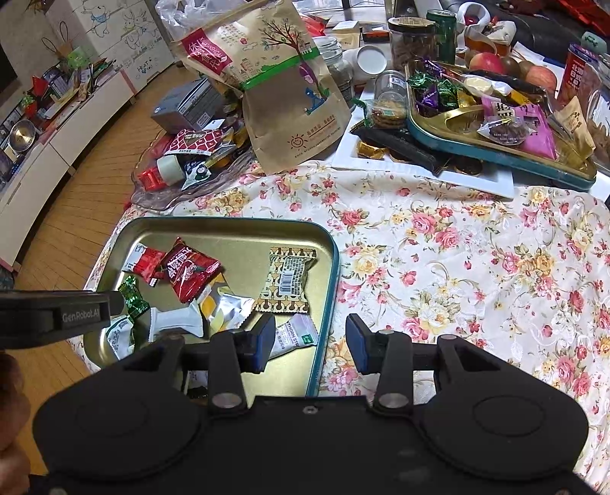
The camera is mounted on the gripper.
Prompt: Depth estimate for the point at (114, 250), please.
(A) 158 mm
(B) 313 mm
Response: B

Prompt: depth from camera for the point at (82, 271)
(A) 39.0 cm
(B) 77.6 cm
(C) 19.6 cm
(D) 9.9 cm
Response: B

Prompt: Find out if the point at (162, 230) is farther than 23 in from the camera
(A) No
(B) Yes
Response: A

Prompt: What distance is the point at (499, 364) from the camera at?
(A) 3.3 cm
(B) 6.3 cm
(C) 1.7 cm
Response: B

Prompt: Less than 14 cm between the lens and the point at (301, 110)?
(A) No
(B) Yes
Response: A

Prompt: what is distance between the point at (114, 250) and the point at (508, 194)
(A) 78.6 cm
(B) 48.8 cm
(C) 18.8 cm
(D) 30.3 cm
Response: B

